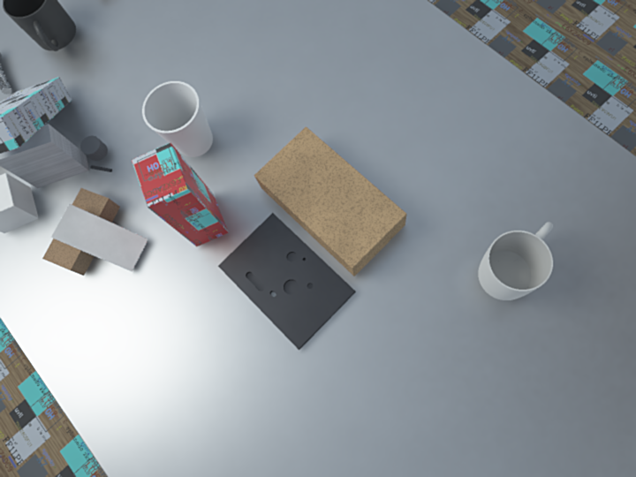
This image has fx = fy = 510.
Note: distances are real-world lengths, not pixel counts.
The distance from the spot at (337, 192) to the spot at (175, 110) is 11 inches.
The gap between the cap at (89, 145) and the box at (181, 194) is 7 inches.
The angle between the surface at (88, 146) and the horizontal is 0 deg.
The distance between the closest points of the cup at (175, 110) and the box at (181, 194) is 2 inches.
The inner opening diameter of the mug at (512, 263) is 3 inches.
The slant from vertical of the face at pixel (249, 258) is 90 deg.
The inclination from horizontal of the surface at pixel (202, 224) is 90 deg.
